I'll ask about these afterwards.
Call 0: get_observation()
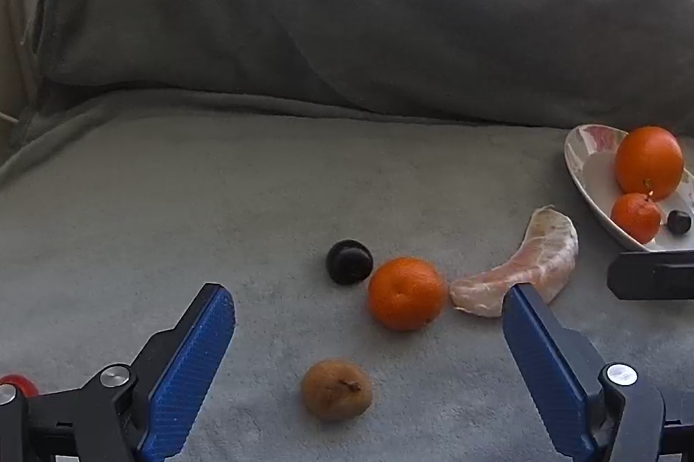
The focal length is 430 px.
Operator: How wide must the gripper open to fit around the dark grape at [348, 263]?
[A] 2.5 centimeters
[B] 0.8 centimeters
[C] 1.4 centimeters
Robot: [A]
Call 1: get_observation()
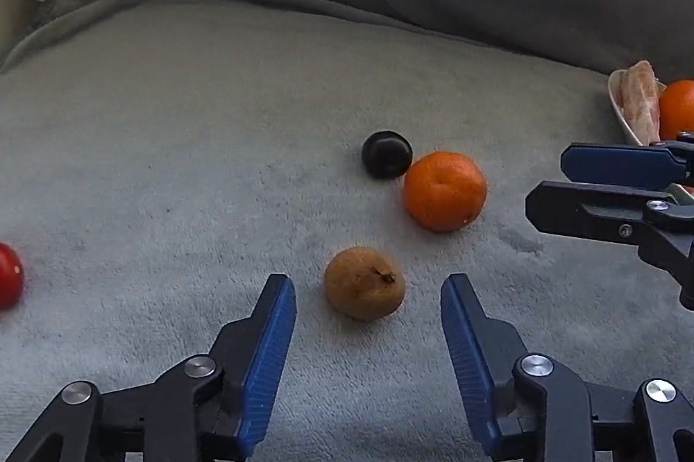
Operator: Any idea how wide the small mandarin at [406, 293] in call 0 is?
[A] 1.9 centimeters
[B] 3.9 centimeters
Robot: [B]
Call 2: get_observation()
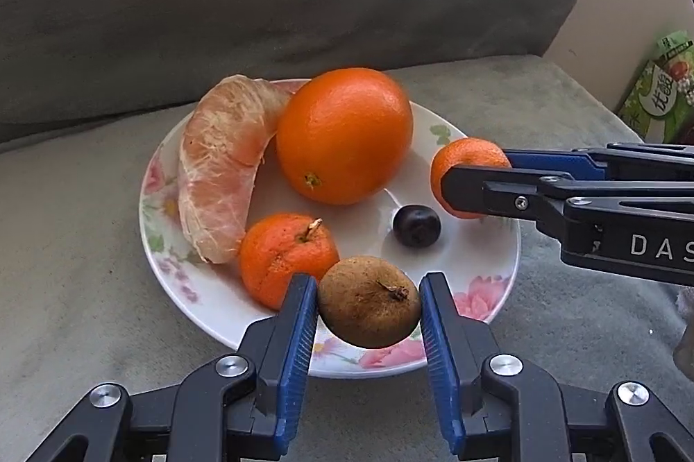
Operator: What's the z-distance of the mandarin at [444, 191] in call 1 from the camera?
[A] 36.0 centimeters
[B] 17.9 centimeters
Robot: [B]
